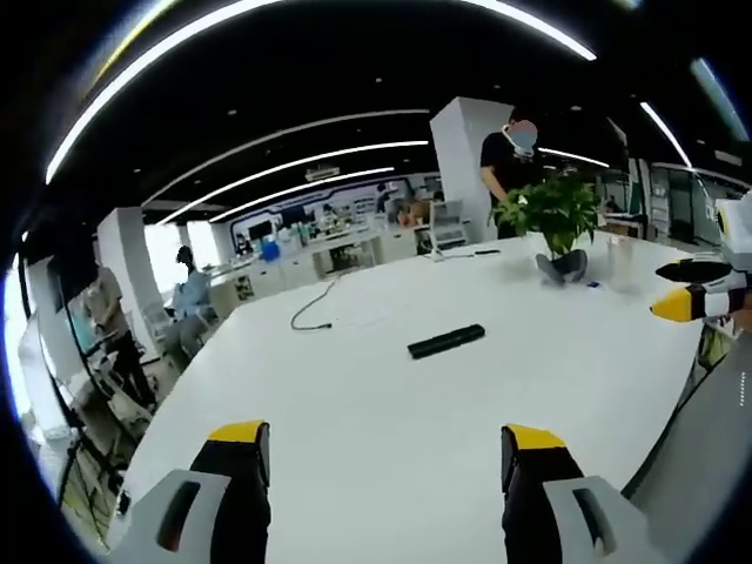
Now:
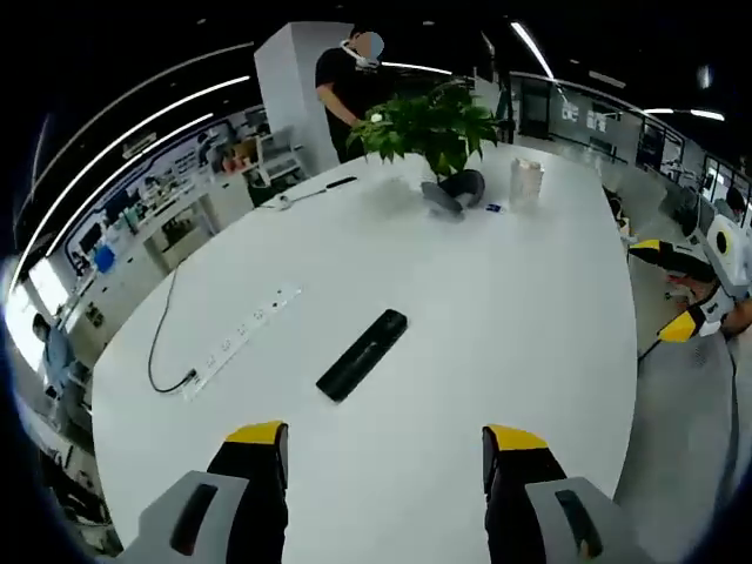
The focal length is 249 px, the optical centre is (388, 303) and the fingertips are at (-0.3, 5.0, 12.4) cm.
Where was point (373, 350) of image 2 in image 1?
[454, 341]
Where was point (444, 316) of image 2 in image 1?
[513, 338]
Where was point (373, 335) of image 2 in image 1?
[459, 333]
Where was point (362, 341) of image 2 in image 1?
[450, 334]
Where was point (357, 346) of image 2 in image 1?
[446, 336]
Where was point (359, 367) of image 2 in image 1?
[440, 346]
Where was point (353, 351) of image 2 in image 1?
[441, 338]
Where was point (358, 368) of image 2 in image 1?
[440, 346]
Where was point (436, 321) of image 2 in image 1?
[506, 338]
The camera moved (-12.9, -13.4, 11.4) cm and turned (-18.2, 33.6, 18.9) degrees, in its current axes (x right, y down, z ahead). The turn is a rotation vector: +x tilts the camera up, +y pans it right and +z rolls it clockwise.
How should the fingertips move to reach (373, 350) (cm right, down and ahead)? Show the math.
Same point in image 1: (454, 341)
Lens distortion: small
Without the rotation = (454, 341) rotated by (18.2, -33.6, -18.9) degrees = (300, 261)
Disparity in y = 261 - 350 = -89 px
Pixels from centre = 261 - 303 = -42 px
Depth = (focal length × move down - pixels from centre × move ahead) / disparity = (249 × (-13.4) - (-42) × 11.4) / (-89) = (-3336.6 - (-478.8)) / (-89) = -2857.8 / (-89) = 32.1 cm
Right of the camera ≈ -2.0 cm
Down from the camera ≈ 6.2 cm
Offset = (right, down, depth) - fingertips = (-2.0, 6.2, 32.1) - (-0.3, 5.0, 12.4) = (-1.7, 1.2, 19.7) cm
Between the fingers? no
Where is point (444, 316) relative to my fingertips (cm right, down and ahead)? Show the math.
Same point in image 1: (513, 338)
Lens distortion: too large to triangulate
Depth ≈ 35.3 cm
Right of the camera ≈ 8.1 cm
Down from the camera ≈ 1.9 cm
Offset = (right, down, depth) - fingertips = (8.1, 1.9, 35.3) - (-0.3, 5.0, 12.4) = (8.4, -3.1, 22.9) cm
Between the fingers? no
